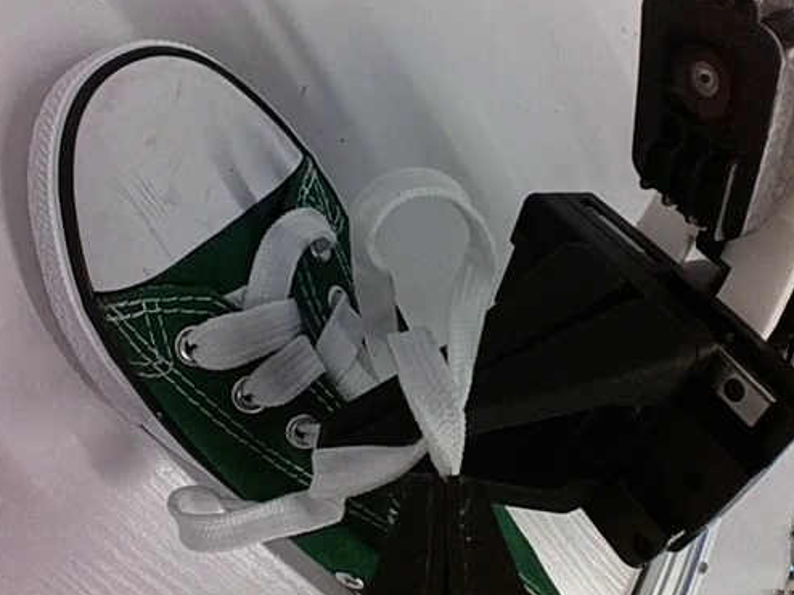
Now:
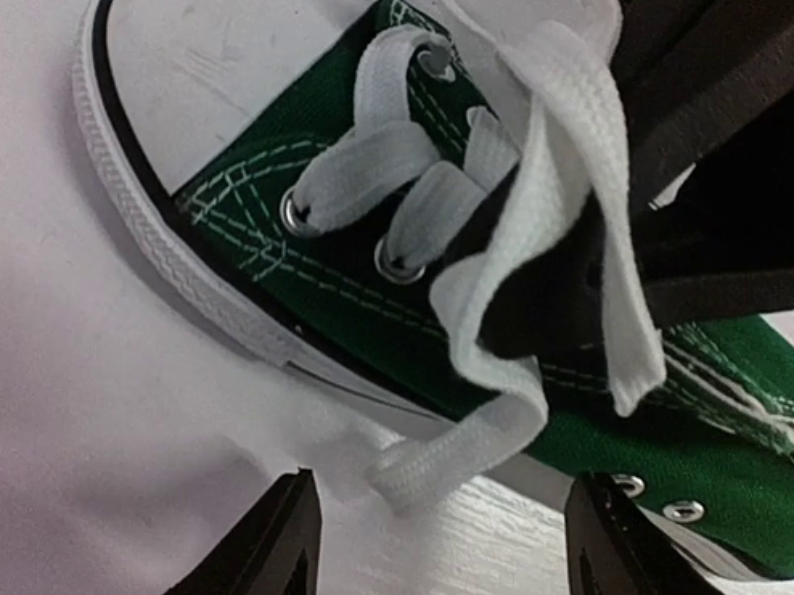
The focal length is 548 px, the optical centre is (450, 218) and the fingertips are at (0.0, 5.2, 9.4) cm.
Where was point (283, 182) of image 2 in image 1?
[183, 322]
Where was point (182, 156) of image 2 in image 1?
[112, 271]
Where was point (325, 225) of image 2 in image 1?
[205, 365]
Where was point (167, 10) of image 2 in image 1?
[133, 135]
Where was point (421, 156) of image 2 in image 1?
[289, 331]
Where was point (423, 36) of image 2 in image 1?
[320, 232]
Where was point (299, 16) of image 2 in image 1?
[233, 174]
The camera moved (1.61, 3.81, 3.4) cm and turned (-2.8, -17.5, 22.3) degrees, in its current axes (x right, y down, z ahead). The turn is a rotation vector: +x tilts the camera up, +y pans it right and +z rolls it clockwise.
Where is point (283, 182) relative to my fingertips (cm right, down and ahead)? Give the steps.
Match in image 1: (183, 322)
Lens distortion: too large to triangulate
Estimated depth ≈ 9.0 cm
Right of the camera = (x − centre x) × depth / focal length = (283 − 450) × 9.0 / 548 = -2.7 cm
Down from the camera = (y − centre y) × depth / focal length = (182 − 218) × 9.0 / 548 = -0.6 cm
Offset = (right, down, depth) − fingertips = (-2.7, -0.6, 9.0) − (0.0, 5.2, 9.4) = (-2.7, -5.8, -0.4) cm
Between the fingers? no
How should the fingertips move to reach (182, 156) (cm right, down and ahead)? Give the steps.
Match in image 1: (112, 271)
Lens distortion: too large to triangulate
Estimated depth ≈ 8.9 cm
Right of the camera ≈ -4.8 cm
Down from the camera ≈ -1.1 cm
Offset = (right, down, depth) − fingertips = (-4.8, -1.1, 8.9) − (0.0, 5.2, 9.4) = (-4.8, -6.3, -0.5) cm
Between the fingers? no
